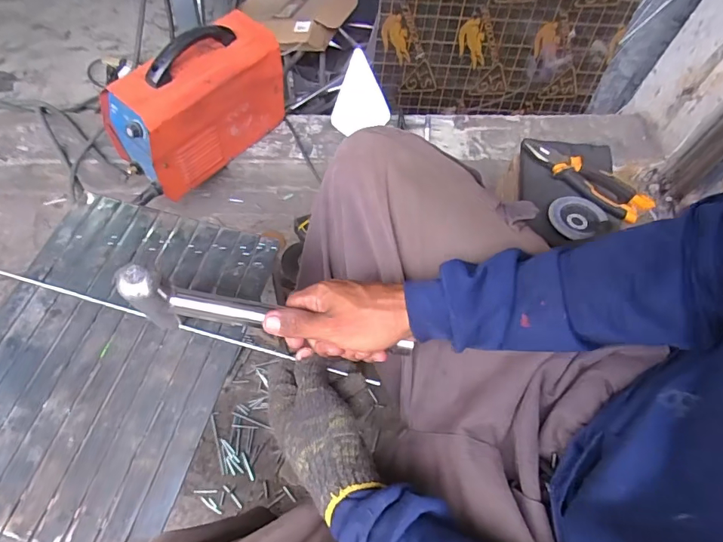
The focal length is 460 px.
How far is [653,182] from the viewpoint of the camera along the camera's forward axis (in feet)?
3.624

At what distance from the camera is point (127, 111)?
2.483 ft

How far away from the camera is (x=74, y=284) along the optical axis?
1.522ft

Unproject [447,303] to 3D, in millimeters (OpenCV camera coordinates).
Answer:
(68, 27, 375)

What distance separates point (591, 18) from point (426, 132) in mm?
417

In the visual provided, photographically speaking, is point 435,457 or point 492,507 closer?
point 492,507

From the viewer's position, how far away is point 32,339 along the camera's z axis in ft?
1.417

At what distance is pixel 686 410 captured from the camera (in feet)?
1.124

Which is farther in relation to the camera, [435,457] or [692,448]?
[435,457]

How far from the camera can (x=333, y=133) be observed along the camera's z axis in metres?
1.011

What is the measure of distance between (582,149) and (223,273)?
1.939 ft

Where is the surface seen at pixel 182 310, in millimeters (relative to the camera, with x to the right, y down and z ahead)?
(-167, 37, 408)

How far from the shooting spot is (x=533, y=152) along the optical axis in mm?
743

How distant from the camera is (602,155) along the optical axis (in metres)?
0.742

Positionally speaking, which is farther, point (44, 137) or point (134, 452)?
point (44, 137)

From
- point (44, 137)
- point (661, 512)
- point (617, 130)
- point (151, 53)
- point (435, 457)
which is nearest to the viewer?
point (661, 512)

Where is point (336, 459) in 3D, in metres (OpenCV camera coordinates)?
(-0.021, 0.145, 0.347)

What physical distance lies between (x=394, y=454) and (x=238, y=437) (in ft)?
1.413

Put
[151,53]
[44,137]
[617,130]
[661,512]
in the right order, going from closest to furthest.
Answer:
[661,512], [44,137], [617,130], [151,53]

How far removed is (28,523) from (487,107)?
118.0 centimetres

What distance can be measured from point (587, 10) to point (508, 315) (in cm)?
94.6

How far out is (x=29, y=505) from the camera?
35.6 centimetres

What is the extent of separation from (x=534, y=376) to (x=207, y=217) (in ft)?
2.627
